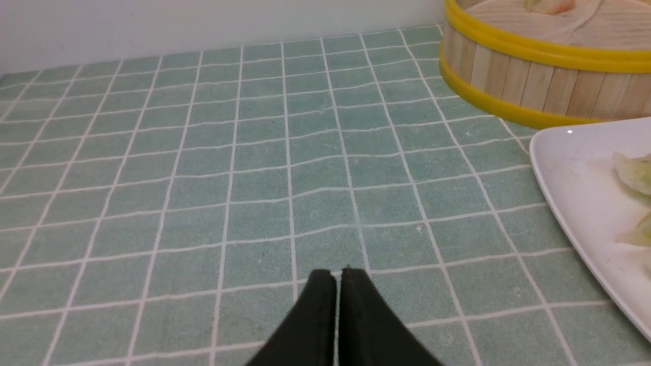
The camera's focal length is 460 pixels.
How far is point column 572, row 152 from me, looking through this camera (millimetres)? Number only.
=> 348
How far is point column 293, row 269 from me, looking through this camera (millimetres)? Number only.
=> 291
How far is point column 409, row 203 from me, looking through this camera (millimetres)? Number only.
=> 330
How far is point column 450, row 116 from me, looking through this camera (millimetres)? Number only.
=> 409
